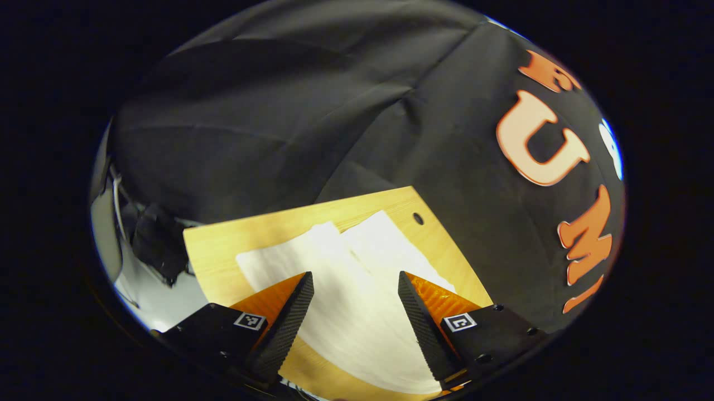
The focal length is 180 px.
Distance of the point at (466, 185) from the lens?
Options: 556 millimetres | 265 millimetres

556 millimetres

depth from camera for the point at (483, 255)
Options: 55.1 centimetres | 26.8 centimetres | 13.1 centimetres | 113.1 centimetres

55.1 centimetres

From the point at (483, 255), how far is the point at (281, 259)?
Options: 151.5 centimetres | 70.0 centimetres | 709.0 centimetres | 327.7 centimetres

70.0 centimetres

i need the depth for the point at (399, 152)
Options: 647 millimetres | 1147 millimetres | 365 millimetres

647 millimetres

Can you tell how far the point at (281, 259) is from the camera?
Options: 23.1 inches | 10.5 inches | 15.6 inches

10.5 inches

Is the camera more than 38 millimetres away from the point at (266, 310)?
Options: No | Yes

Yes

